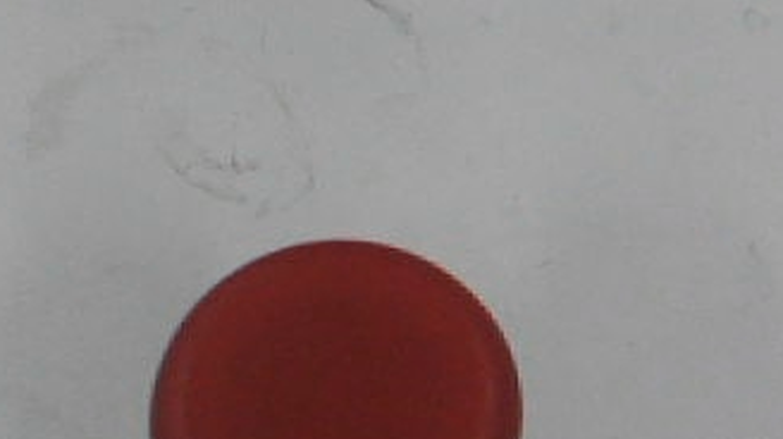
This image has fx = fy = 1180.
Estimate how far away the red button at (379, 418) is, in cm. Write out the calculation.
Physical span ≈ 3.8 cm
Edge pixels: (153, 418), (519, 418)
Span in pixels = 519 - 153 = 366 px
Depth = focal length · physical span / span in pixels = 1180 · 3.8 / 366 = 12.3 cm
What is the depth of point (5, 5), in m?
0.243
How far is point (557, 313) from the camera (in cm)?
21.0
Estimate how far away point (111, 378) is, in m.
0.205
